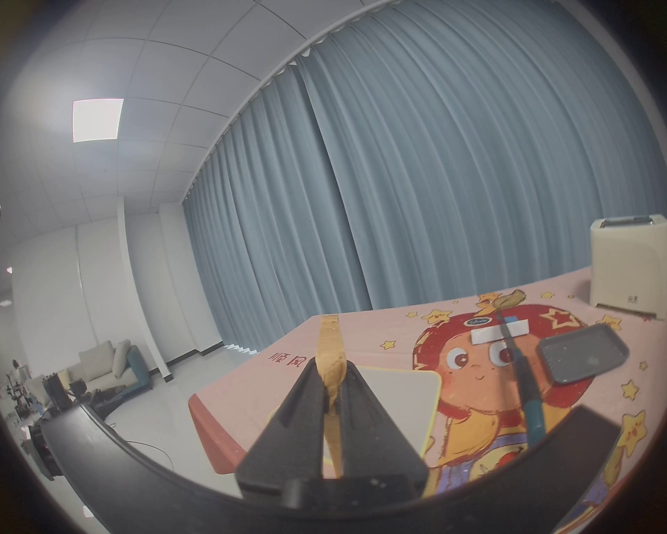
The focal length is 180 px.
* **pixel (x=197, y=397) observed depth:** 13.2 in
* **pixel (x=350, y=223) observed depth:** 44.0 in
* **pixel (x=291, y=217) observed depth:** 54.6 in
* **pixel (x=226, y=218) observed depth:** 76.1 in
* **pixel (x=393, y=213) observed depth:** 40.6 in
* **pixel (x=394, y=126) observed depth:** 34.3 in
